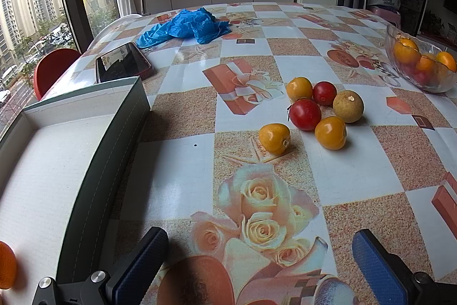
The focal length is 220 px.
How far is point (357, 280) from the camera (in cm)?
9.7
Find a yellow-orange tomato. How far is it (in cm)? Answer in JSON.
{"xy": [331, 129], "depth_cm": 13.8}
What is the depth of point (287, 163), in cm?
14.3
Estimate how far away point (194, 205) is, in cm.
12.4
